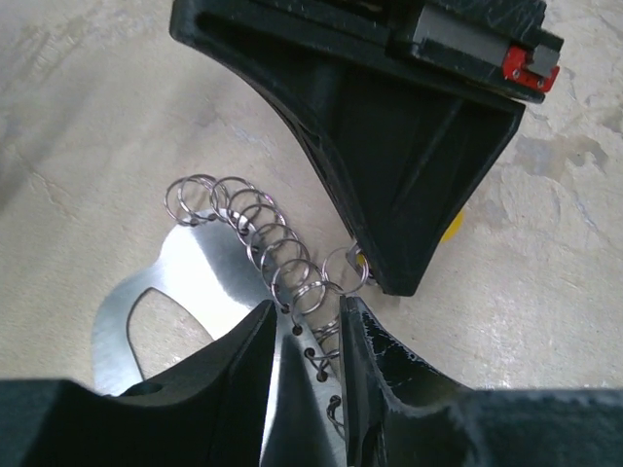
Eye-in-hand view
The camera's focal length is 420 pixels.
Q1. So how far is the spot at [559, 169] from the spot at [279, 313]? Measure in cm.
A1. about 15.5 cm

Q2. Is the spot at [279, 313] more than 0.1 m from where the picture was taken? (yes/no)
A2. yes

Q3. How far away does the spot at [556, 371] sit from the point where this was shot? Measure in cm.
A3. about 15.8 cm

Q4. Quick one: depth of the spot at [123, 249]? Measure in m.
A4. about 0.190 m

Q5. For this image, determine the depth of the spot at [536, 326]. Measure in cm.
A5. about 16.6 cm

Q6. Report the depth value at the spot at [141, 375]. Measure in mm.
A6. about 164 mm

